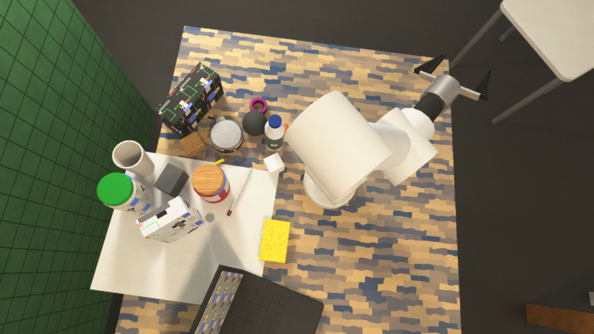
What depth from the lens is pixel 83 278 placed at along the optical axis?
3.804 ft

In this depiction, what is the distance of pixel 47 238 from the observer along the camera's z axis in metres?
0.949

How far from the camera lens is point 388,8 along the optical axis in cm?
192.6

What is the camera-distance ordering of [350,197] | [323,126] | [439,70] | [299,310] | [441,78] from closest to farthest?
[323,126] → [441,78] → [299,310] → [350,197] → [439,70]

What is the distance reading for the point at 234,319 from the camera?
2.480 ft

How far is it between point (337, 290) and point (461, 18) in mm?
1849

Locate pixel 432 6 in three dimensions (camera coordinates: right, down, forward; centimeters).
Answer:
(79.4, -93.8, 195.5)

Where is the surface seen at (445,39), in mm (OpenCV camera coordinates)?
(846, -725, 1896)

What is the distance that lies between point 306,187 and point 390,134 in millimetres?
345

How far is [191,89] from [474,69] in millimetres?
1654

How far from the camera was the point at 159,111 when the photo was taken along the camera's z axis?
2.612ft

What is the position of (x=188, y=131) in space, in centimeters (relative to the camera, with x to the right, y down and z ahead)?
(-28.4, -9.3, 87.5)

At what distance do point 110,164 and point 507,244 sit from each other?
1.776 m

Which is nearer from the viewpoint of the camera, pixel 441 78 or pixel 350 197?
pixel 441 78

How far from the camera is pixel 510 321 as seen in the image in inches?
58.60

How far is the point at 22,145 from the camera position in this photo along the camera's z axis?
82.0 cm

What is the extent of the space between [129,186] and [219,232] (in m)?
0.233

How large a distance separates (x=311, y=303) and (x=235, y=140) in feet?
1.446

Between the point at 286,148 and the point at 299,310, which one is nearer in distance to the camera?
the point at 299,310

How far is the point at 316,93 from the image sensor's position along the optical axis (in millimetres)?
951

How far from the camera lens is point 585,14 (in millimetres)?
1425

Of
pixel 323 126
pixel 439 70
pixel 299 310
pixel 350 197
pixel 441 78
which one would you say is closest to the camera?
pixel 323 126
